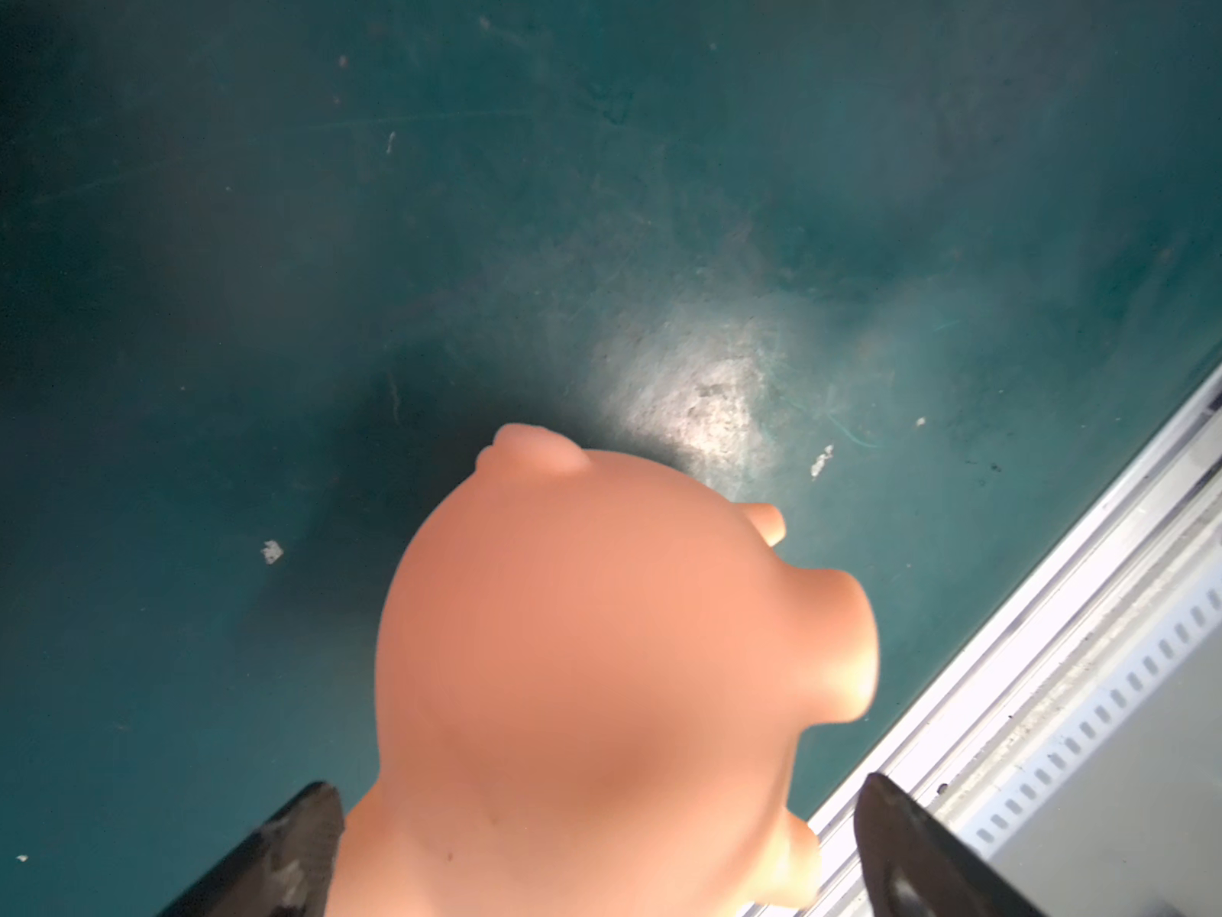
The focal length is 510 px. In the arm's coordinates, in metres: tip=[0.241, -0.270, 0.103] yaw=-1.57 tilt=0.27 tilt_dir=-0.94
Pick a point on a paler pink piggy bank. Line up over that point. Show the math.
Paler pink piggy bank: pixel (594, 813)
Where the gripper would land: (584, 718)
Gap right in the image ≈ 0.000 m
Gap up in the image ≈ -0.014 m
Image right, in the arm's axes = (cos(yaw), sin(yaw)) = (cos(-1.57), sin(-1.57)) = (0.001, -1.000)
Image up, in the arm's axes = (-sin(yaw), cos(yaw)) = (1.000, 0.001)
Move = gap right × image right + gap up × image up = 0.000 × (0.001, -1.000) + (-0.014) × (1.000, 0.001) = (-0.014, 0.000) m
Target = tip + move = (0.241, -0.270) + (-0.014, 0.000) = (0.227, -0.270) m
Length of the move = √((-0.014)² + 0.000²) = 0.014 m
Lined up already (within 0.02 m)? 0.014 < 0.02, so yes
